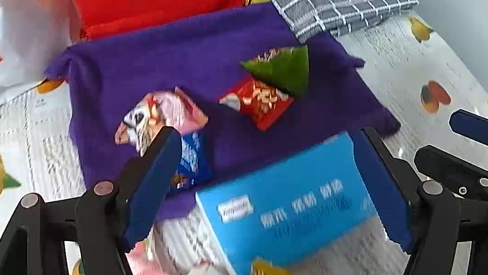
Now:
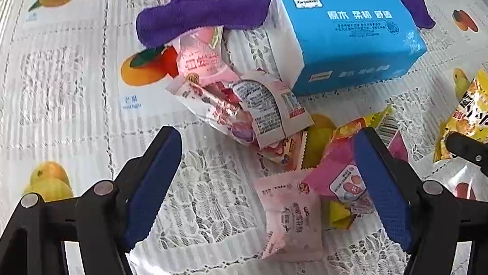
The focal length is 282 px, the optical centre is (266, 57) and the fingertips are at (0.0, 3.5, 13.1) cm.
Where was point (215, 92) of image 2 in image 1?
out of view
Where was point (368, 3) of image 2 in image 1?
[312, 179]
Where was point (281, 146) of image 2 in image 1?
out of view
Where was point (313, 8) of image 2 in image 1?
[242, 218]
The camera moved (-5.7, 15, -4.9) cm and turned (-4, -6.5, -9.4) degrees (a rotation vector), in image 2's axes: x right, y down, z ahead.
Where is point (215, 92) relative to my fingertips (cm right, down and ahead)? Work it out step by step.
In image 1: out of view, so can't triangulate
Depth ≈ 22.2 cm
Right of the camera = (x − centre x) × depth ÷ focal length = (215 − 266) × 22.2 ÷ 282 = -4.0 cm
Down from the camera = (y − centre y) × depth ÷ focal length = (92 − 57) × 22.2 ÷ 282 = 2.8 cm
From the fingertips = (right, down, depth) − fingertips = (-4.0, 2.8, 22.2) − (0.0, 3.5, 13.1) = (-4.0, -0.7, 9.1) cm
Between the fingers? no
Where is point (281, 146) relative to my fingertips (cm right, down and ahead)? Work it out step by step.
In image 1: out of view, so can't triangulate
Depth ≈ 21.5 cm
Right of the camera ≈ 1.2 cm
Down from the camera ≈ 7.0 cm
From the fingertips = (right, down, depth) − fingertips = (1.2, 7.0, 21.5) − (0.0, 3.5, 13.1) = (1.2, 3.5, 8.4) cm
Between the fingers? no
